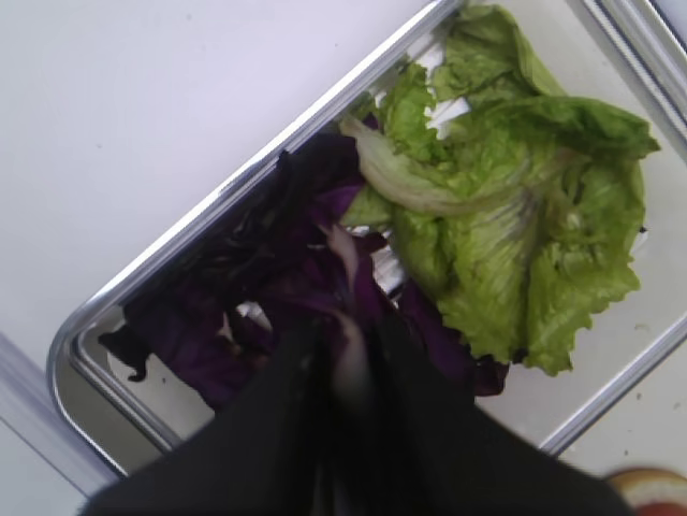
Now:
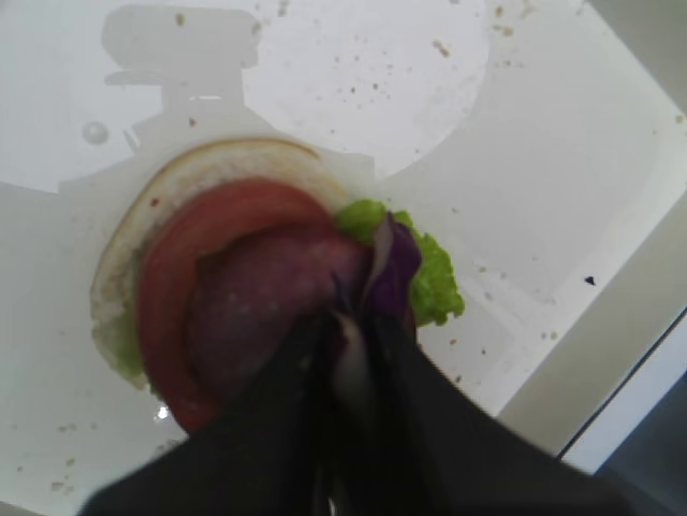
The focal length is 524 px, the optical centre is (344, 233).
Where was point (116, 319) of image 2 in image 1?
out of view
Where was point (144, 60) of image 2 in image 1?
[614, 415]
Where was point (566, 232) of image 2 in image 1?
out of view
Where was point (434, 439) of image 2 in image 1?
on the gripper
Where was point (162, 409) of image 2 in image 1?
out of view
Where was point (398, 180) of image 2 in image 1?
out of view
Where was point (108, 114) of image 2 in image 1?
[586, 442]
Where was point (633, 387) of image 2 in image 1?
out of view
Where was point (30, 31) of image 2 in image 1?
[564, 393]
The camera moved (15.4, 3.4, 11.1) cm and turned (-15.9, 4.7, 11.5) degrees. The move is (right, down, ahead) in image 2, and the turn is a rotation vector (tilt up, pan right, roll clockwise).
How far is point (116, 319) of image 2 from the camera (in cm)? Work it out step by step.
Same point in image 1: out of view, so can't triangulate
Depth ≈ 14.1 cm
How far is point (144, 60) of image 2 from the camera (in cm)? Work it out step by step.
Same point in image 1: (614, 415)
Lens distortion: small
Without the rotation = (614, 415) rotated by (15.9, -4.7, -11.5) degrees = (566, 212)
Shift in x = 566 - 144 = 422 px
Pixels from centre = 566 - 344 = 222 px
Depth = (focal length * move right - pixels from centre * move ahead) / shift = (524 * 15.4 - 222 * 11.1) / 422 = (8069.6 - 2464.2) / 422 = 5605.4 / 422 = 13.3 cm
